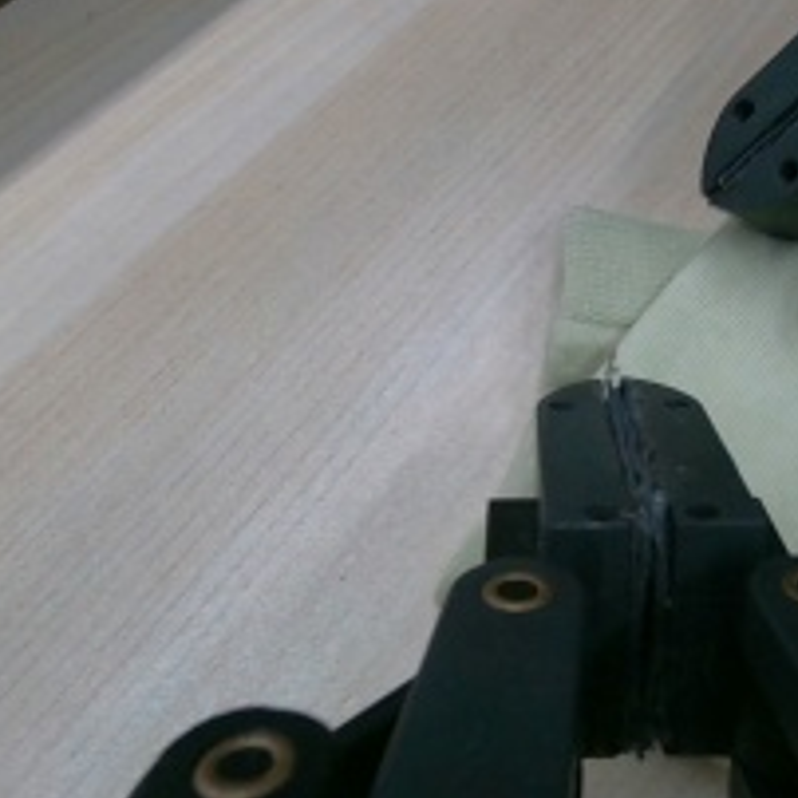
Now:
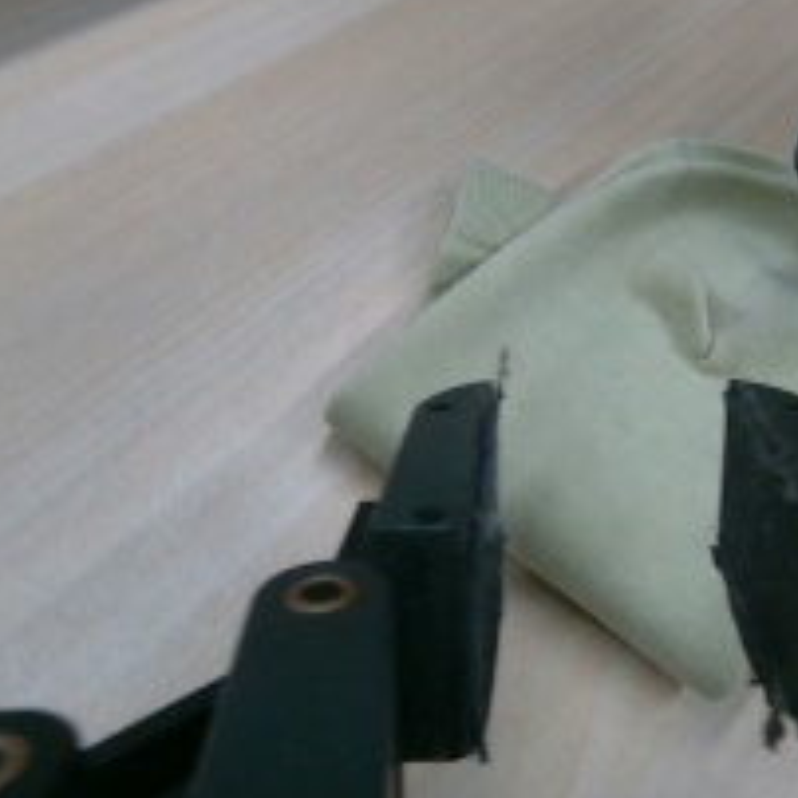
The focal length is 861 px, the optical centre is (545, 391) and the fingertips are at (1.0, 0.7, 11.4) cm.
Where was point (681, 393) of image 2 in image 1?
out of view
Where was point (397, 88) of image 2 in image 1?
[465, 108]
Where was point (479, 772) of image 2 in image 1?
out of view
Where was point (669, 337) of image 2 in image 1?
out of view
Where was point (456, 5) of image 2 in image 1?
out of view
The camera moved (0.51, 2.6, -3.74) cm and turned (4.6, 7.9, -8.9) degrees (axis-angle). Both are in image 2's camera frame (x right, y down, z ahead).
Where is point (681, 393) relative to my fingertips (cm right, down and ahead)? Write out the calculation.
Same point in image 1: out of view, so can't triangulate
Estimated depth ≈ 15.5 cm
Right of the camera = (x - centre x) · depth / focal length = (681 - 545) · 15.5 / 861 = 2.4 cm
Down from the camera = (y - centre y) · depth / focal length = (393 - 391) · 15.5 / 861 = 0.0 cm
Offset = (right, down, depth) - fingertips = (2.4, 0.0, 15.5) - (1.0, 0.7, 11.4) = (1.4, -0.7, 4.1) cm
Would closing now pinch that exact spot? no
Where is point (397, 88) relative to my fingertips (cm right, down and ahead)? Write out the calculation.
Same point in image 1: (465, 108)
Lens distortion: small
With the camera's turn undone = (465, 108) rotated by (-4.6, -7.9, 8.9) degrees = (386, 160)
Shift in y = 160 - 88 = 72 px
Pixels from centre = 160 - 391 = -231 px
Depth = (focal length · move down - pixels from centre · move ahead) / shift = (861 · 2.6 - (-231) · (-3.74)) / 72 = (2238.6 - 863.94) / 72 = 1374.66 / 72 = 19.1 cm
Right of the camera = (x - centre x) · depth / focal length = (397 - 545) · 19.1 / 861 = -3.3 cm
Down from the camera = (y - centre y) · depth / focal length = (88 - 391) · 19.1 / 861 = -6.7 cm
Offset = (right, down, depth) - fingertips = (-3.3, -6.7, 19.1) - (1.0, 0.7, 11.4) = (-4.3, -7.4, 7.7) cm
Would closing now pinch that exact spot? no
